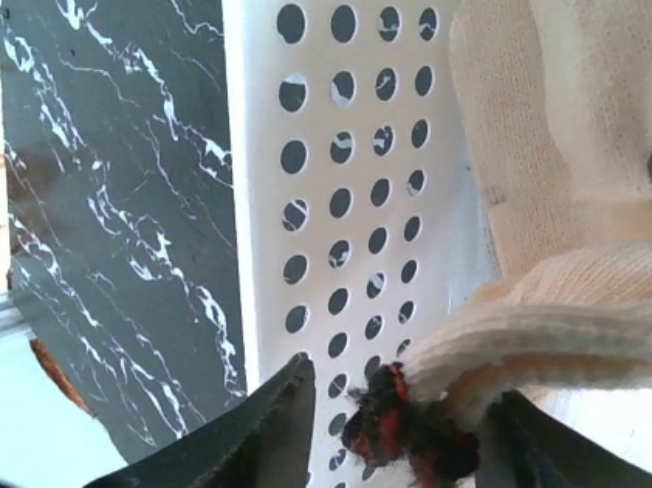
What is the forward (approach-axis) distance from the jaw tips to the white perforated plastic basket at (360, 217)? Tell me briefly.
1.7 inches forward.

How far left or right should I steer the arm to line up with the white perforated plastic basket at (360, 217)? Tell me briefly.
Best guess: 0.4 inches left.

